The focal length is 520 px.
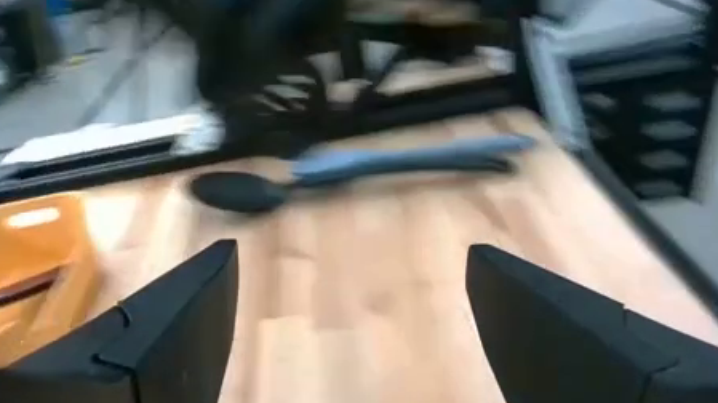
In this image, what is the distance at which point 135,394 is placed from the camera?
0.189ft

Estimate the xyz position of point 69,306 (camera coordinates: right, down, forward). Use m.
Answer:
(-0.250, 0.091, 0.427)

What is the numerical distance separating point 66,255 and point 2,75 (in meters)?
3.975

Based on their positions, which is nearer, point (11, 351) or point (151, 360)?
point (151, 360)

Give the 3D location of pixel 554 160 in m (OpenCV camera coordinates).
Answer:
(0.201, -0.043, 0.561)

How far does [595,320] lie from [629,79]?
64.9 cm

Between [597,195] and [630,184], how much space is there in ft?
0.794

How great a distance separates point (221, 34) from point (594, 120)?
0.576m

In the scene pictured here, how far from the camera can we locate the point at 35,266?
51.0cm

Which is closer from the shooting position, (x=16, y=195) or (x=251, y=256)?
(x=251, y=256)

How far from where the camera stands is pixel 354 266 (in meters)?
0.470

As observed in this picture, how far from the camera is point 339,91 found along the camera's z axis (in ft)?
2.213

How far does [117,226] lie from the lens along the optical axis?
0.574 metres

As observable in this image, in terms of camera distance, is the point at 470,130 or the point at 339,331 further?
the point at 470,130

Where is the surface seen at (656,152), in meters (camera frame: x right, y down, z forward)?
(0.372, -0.063, 0.686)

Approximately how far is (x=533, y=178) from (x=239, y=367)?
1.106 feet

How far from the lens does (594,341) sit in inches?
2.81

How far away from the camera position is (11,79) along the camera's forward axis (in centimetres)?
359.4

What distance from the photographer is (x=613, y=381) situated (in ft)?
0.225

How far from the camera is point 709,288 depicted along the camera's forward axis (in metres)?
0.401

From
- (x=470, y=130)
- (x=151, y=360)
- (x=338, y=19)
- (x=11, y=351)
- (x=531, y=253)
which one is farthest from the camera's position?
(x=470, y=130)

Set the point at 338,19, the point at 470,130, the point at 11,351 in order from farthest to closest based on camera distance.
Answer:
1. the point at 470,130
2. the point at 11,351
3. the point at 338,19

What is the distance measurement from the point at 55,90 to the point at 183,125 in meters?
3.366
